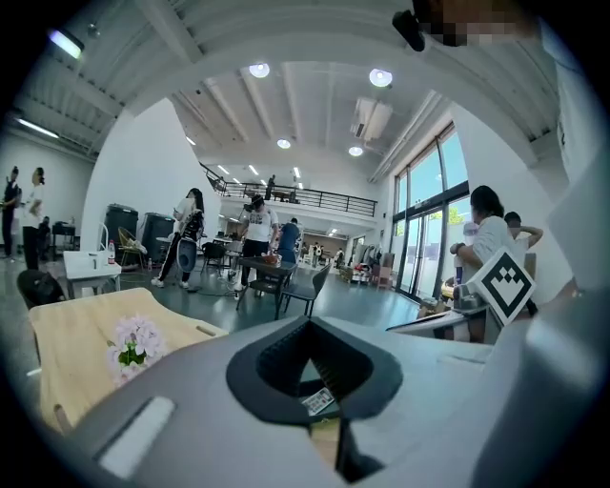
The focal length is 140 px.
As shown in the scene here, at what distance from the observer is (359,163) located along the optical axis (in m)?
5.67

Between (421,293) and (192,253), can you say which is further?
(421,293)

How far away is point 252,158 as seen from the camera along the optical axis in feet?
20.30

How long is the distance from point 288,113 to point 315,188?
325.9cm

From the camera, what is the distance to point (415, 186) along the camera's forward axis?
3676 mm

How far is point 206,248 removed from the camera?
8.162 ft

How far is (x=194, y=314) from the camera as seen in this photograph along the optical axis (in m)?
1.25

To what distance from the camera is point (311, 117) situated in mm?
4273

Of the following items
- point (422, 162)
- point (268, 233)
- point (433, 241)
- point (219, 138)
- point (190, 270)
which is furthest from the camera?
point (219, 138)

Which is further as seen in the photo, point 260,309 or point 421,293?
point 421,293

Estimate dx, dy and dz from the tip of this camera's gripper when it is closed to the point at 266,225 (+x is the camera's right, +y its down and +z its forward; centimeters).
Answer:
(-63.5, -36.2, 210.1)

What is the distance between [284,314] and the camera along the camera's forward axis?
1.79 metres

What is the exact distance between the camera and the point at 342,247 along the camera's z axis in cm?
616.5

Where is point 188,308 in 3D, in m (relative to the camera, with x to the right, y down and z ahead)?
(-1.347, 0.726, 1.297)

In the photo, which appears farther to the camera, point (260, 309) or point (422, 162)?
point (422, 162)

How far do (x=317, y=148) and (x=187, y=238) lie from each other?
636.7 centimetres

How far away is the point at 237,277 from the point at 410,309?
12.458ft

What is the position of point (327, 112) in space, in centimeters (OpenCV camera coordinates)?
(72.6, -454.4, 389.6)

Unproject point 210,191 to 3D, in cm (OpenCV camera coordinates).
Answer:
(-309.5, -174.2, 399.1)

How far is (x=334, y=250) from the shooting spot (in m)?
6.30

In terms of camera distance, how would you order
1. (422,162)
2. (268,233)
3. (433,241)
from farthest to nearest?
(422,162) → (433,241) → (268,233)

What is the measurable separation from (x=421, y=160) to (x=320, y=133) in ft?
12.88

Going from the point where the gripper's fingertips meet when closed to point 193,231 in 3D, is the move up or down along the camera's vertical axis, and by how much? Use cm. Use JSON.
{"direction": "up", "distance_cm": 24.5}

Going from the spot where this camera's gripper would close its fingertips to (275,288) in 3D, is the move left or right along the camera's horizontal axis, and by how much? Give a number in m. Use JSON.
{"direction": "left", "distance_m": 0.386}

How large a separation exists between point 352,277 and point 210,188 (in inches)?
213.51

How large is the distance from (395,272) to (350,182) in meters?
4.08

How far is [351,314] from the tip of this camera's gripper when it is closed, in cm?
245.1
